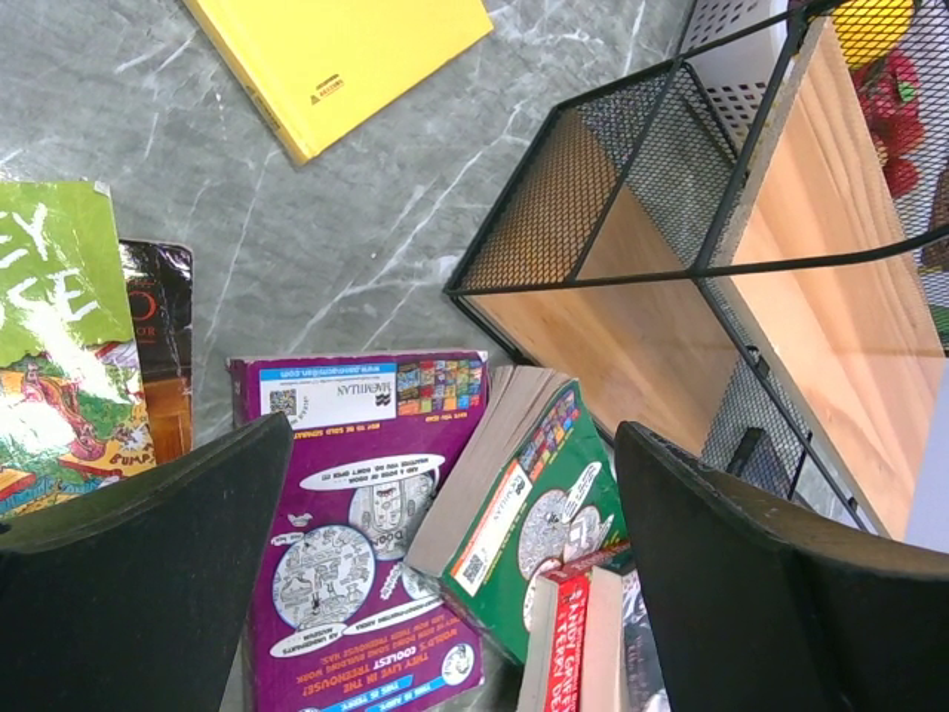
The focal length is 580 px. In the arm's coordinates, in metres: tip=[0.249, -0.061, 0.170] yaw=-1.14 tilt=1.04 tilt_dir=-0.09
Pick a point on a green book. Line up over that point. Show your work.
Green book: pixel (528, 503)
Where the gripper would land: (257, 389)
Offset right in the picture ≈ 0.138 m
Offset up in the picture ≈ -0.066 m
Picture right, in the arm's axes = (cos(yaw), sin(yaw)) = (cos(-1.14), sin(-1.14)) = (0.418, -0.909)
Picture up, in the arm's axes = (-sin(yaw), cos(yaw)) = (0.909, 0.418)
Move = offset right × picture right + offset up × picture up = 0.138 × (0.418, -0.909) + (-0.066) × (0.909, 0.418) = (-0.002, -0.153) m
Goal = tip + move = (0.249, -0.061) + (-0.002, -0.153) = (0.247, -0.214) m
Distance to move = √((-0.002)² + (-0.153)²) = 0.153 m
Already lined up (within 0.02 m)? 0.153 ≥ 0.02, so no
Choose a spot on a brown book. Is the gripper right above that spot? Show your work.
Brown book: pixel (156, 267)
Where the gripper would land: (257, 389)
Offset right in the picture ≈ -0.038 m
Offset up in the picture ≈ 0.051 m
Picture right, in the arm's axes = (cos(yaw), sin(yaw)) = (cos(-1.14), sin(-1.14)) = (0.418, -0.909)
Picture up, in the arm's axes = (-sin(yaw), cos(yaw)) = (0.909, 0.418)
Move = offset right × picture right + offset up × picture up = -0.038 × (0.418, -0.909) + 0.051 × (0.909, 0.418) = (0.030, 0.056) m
Goal = tip + move = (0.249, -0.061) + (0.030, 0.056) = (0.279, -0.005) m
Distance to move = √(0.030² + 0.056²) = 0.064 m
Lined up (within 0.02 m)? 0.064 ≥ 0.02, so no
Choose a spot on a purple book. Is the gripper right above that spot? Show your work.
Purple book: pixel (353, 634)
Where the gripper would land: (257, 389)
Offset right in the picture ≈ 0.047 m
Offset up in the picture ≈ -0.124 m
Picture right, in the arm's axes = (cos(yaw), sin(yaw)) = (cos(-1.14), sin(-1.14)) = (0.418, -0.909)
Picture up, in the arm's axes = (-sin(yaw), cos(yaw)) = (0.909, 0.418)
Move = offset right × picture right + offset up × picture up = 0.047 × (0.418, -0.909) + (-0.124) × (0.909, 0.418) = (-0.093, -0.095) m
Goal = tip + move = (0.249, -0.061) + (-0.093, -0.095) = (0.156, -0.156) m
Distance to move = √((-0.093)² + (-0.095)²) = 0.133 m
Lined up (within 0.02 m)? 0.133 ≥ 0.02, so no
